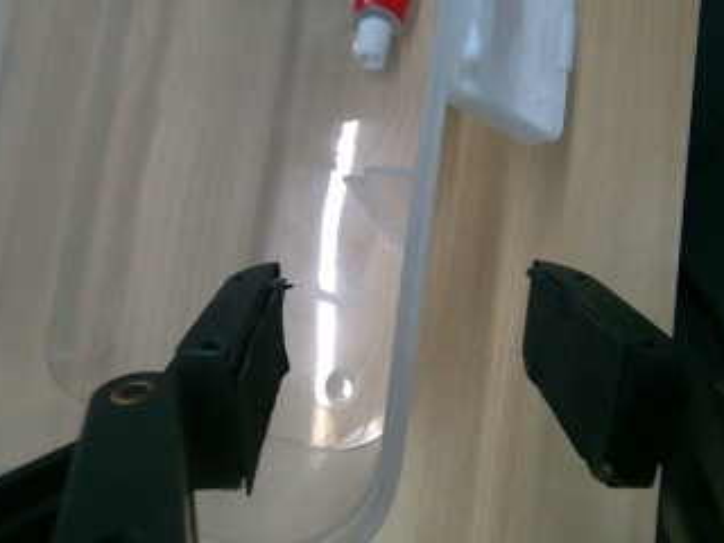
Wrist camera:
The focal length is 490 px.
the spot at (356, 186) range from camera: 22 cm
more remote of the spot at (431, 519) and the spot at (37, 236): The spot at (37, 236)
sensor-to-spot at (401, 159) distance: 22 cm
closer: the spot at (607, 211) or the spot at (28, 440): The spot at (607, 211)
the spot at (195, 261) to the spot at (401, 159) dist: 11 cm
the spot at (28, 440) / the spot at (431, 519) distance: 19 cm
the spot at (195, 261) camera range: 23 cm
